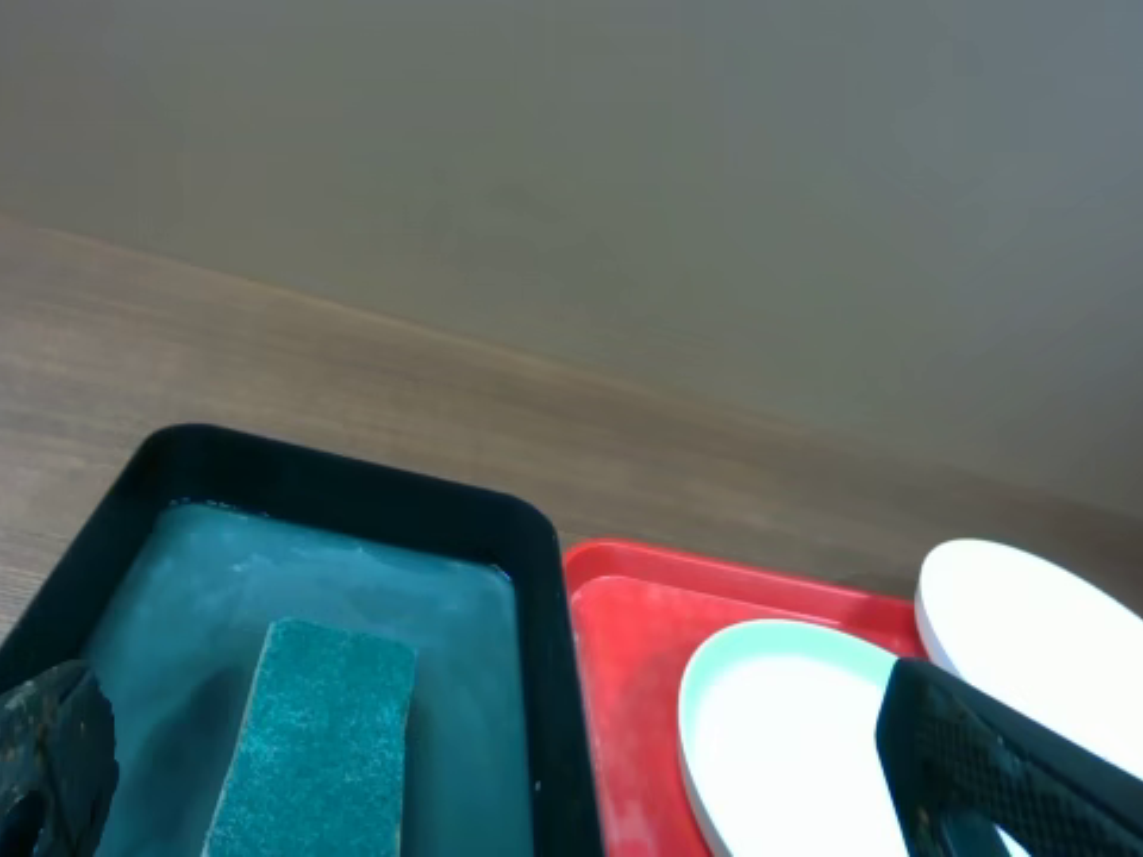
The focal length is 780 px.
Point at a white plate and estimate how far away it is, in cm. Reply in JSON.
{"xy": [1027, 632], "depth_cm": 45.8}
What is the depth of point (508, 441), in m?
0.496
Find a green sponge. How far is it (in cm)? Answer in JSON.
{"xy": [313, 793], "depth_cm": 22.5}
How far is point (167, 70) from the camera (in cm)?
51.6
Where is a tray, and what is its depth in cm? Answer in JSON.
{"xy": [656, 596], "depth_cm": 39.9}
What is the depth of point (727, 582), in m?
0.415
